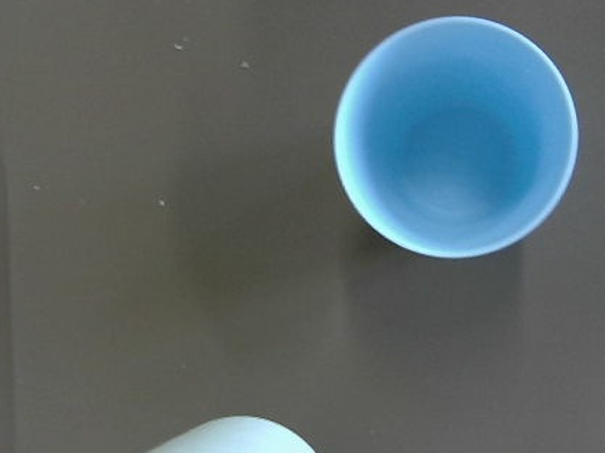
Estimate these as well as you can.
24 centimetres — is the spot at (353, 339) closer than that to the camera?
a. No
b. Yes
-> a.
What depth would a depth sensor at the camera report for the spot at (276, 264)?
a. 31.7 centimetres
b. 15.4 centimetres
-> a.
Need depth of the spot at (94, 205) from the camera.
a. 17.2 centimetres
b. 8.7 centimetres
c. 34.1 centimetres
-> c.
